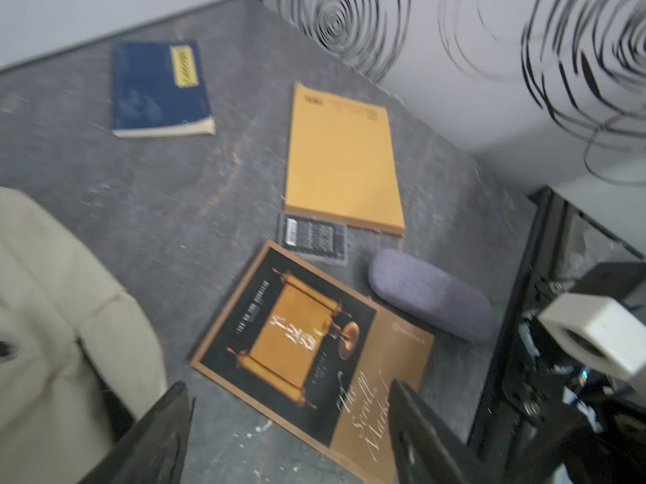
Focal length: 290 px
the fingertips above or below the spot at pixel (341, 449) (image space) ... above
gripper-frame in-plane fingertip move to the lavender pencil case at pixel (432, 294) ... right by 0.16 meters, down by 0.13 meters
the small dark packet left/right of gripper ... right
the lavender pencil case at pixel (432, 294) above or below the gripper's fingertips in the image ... above
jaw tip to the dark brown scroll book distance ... 0.21 meters
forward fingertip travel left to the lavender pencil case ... 0.20 meters
